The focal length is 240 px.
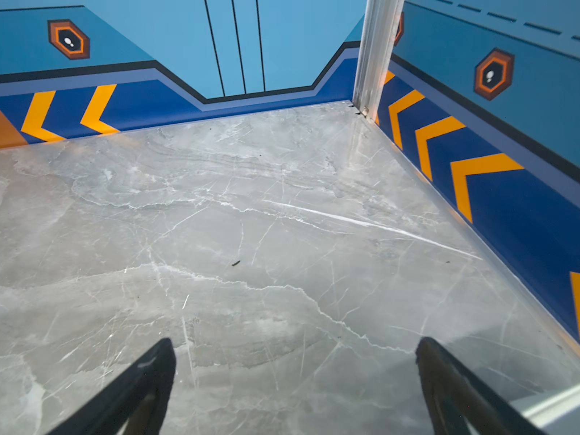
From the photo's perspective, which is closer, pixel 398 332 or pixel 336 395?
pixel 336 395

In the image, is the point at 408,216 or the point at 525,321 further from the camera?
the point at 408,216

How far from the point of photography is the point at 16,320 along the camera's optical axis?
21.1 centimetres

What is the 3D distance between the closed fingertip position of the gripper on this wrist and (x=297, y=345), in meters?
0.104

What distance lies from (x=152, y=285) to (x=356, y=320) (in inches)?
7.13

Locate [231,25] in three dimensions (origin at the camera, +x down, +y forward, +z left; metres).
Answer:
(-0.272, 0.365, 0.088)

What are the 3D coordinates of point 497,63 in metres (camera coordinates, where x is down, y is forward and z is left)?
(-0.152, 0.245, -0.219)

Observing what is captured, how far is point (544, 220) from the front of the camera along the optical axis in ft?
0.772

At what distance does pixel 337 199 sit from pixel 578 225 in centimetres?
21.8

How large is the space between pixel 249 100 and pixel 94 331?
38.5 cm

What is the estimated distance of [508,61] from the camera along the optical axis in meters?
0.236

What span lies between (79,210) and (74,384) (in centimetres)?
18.3

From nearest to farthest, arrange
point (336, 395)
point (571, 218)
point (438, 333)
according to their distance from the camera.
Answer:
point (336, 395)
point (438, 333)
point (571, 218)

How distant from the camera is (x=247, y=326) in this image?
0.658 feet

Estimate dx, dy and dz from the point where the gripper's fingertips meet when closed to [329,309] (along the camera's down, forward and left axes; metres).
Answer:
(0.024, 0.110, -0.031)

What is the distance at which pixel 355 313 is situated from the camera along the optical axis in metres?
0.203

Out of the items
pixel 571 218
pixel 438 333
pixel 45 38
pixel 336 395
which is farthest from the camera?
pixel 45 38

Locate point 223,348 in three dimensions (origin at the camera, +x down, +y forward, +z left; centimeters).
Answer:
(9.4, 19.1, 5.0)

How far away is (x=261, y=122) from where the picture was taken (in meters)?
0.401

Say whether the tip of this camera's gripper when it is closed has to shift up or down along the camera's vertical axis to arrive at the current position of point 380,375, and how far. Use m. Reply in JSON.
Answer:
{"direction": "down", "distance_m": 0.058}

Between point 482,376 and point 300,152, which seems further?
point 300,152

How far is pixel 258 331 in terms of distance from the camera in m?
0.197

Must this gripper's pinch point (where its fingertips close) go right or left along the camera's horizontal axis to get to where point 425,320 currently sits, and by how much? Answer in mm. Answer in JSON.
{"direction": "right", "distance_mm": 108}

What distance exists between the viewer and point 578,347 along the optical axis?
0.223 m

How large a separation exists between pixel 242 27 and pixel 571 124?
1.339 feet

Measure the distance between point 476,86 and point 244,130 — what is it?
0.310 m

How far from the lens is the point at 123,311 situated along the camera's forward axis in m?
0.212
